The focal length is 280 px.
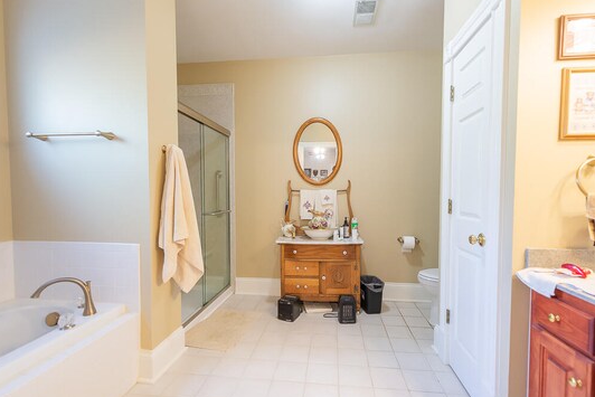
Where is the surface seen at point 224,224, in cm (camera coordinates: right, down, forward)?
(-85, 30, 321)

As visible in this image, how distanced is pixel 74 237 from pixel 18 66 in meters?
1.16

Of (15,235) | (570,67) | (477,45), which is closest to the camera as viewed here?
(570,67)

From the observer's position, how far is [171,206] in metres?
1.80

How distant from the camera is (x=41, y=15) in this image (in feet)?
5.83

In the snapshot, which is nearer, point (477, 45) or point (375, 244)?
point (477, 45)

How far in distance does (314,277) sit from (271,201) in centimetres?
101

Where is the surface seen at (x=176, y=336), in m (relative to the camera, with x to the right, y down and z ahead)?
(-0.87, 0.99, 1.97)

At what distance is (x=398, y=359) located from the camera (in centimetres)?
195

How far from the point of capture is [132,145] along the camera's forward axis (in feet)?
5.62

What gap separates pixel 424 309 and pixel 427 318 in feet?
0.72

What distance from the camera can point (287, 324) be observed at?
8.16ft

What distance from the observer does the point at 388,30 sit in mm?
2615

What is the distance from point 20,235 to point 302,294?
221 centimetres

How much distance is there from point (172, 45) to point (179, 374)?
2239mm

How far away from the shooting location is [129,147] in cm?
172

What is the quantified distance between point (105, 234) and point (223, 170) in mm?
1567

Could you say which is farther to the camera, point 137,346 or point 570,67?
point 137,346

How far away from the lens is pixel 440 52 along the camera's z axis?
2.95 m

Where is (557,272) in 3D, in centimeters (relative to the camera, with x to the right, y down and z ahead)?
(106, 30, 112)

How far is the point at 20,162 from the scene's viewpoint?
1838 millimetres

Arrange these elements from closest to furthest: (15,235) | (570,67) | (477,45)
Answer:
1. (570,67)
2. (477,45)
3. (15,235)

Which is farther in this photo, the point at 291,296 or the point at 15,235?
the point at 291,296
